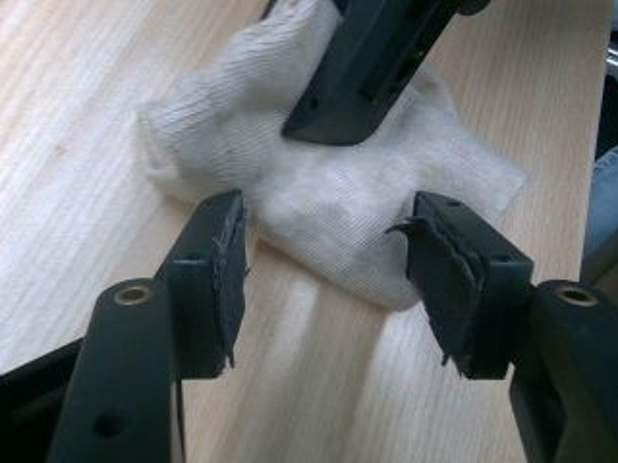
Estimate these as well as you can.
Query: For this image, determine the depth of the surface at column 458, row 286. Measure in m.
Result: approx. 0.071 m
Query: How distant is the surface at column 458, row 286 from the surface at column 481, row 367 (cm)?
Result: approx. 1.4 cm
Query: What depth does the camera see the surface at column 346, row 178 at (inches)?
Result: approx. 3.7 in
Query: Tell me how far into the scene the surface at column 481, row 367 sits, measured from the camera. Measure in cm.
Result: approx. 7.1 cm
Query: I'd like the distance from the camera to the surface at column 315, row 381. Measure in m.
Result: approx. 0.111 m
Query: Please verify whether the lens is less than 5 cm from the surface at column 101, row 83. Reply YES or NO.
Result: NO
